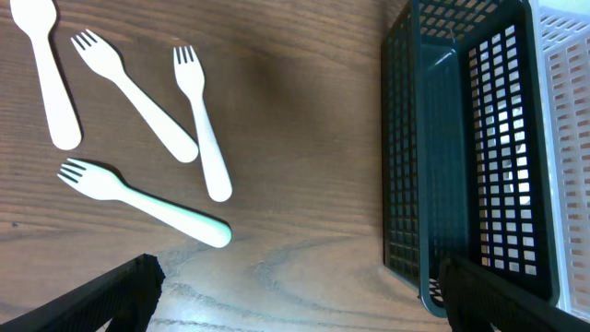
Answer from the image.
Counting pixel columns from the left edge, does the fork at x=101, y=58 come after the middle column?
no
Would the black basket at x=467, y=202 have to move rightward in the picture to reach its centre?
no
